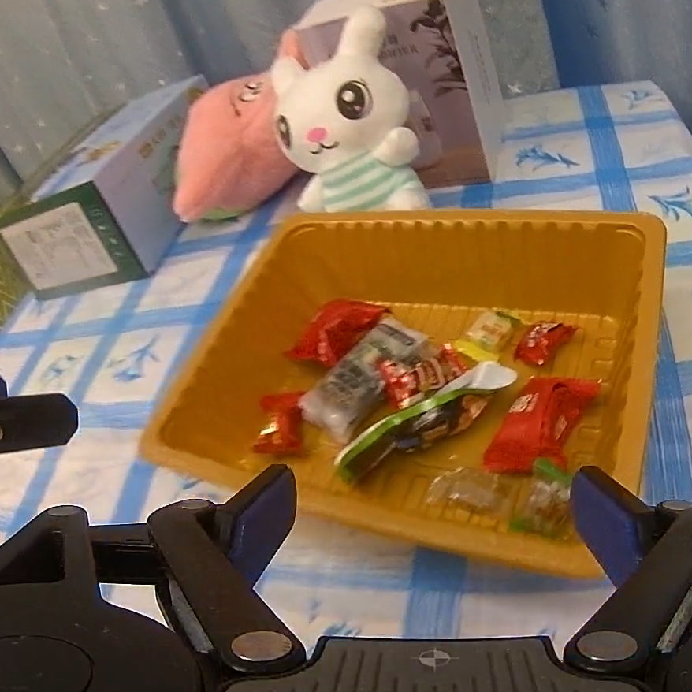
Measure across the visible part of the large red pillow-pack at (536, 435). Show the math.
Physical size ≈ 5.8 cm
Opposite edges: (519, 473), (563, 377)
Apparent size = √((563 − 519)² + (473 − 377)²) = 106 px
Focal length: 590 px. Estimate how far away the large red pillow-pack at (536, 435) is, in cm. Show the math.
Depth = focal length × physical size ÷ apparent size = 590 × 5.8 ÷ 106 = 32.3 cm
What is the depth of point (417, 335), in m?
0.38
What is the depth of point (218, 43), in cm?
76.8
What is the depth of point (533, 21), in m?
0.59
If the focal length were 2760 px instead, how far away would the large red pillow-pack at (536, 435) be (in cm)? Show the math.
Depth = focal length × physical size ÷ apparent size = 2760 × 5.8 ÷ 106 = 151.0 cm
